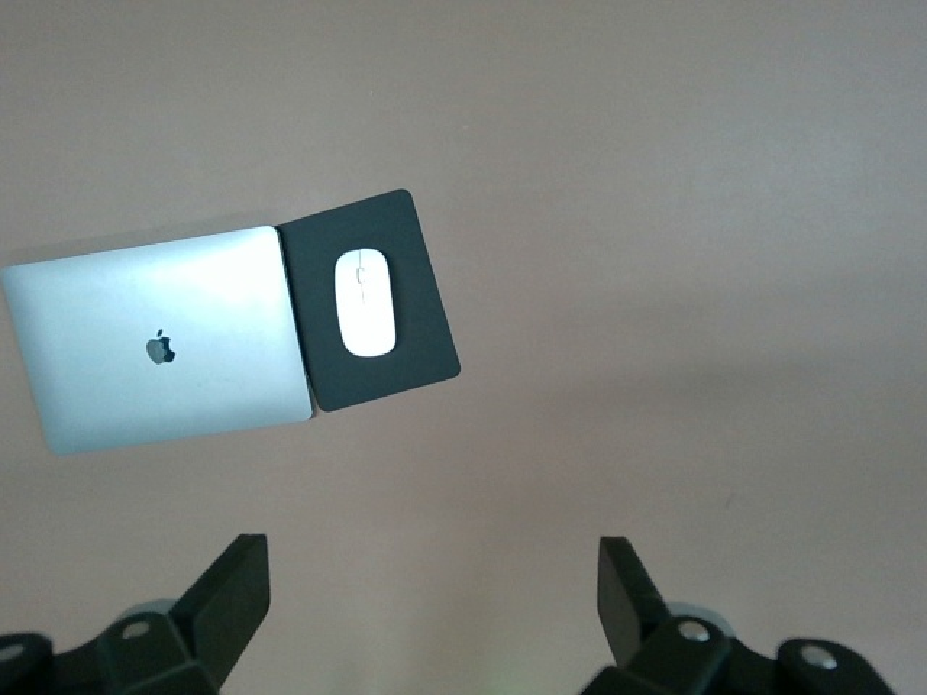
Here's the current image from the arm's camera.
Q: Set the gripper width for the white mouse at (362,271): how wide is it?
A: 57 millimeters
